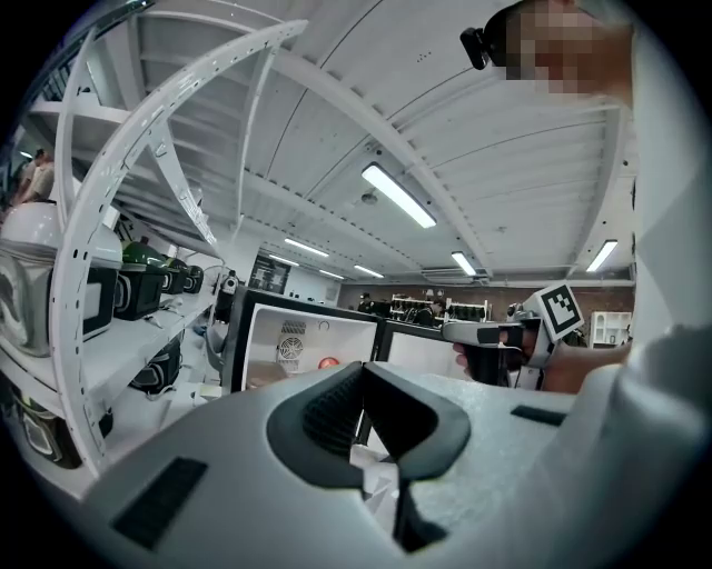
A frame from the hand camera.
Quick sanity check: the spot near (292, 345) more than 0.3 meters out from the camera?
Yes

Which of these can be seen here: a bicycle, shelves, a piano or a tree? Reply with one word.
Shelves

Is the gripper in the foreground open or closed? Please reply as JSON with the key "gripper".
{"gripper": "closed"}

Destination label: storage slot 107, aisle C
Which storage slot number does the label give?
Slot 107

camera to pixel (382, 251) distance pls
Roughly 3.97 meters

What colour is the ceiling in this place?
White or pale grey

